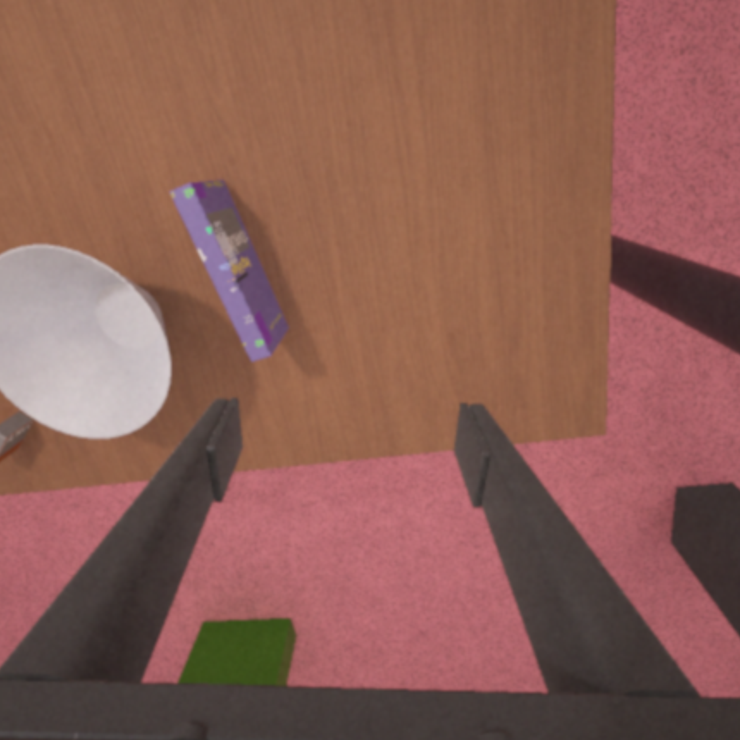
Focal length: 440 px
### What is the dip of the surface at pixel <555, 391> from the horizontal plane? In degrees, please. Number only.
0

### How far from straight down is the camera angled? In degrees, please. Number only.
26

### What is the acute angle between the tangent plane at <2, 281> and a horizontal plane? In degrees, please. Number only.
61

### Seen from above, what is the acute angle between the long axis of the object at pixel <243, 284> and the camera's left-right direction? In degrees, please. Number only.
71

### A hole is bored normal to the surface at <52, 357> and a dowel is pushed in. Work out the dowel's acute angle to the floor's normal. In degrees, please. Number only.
60

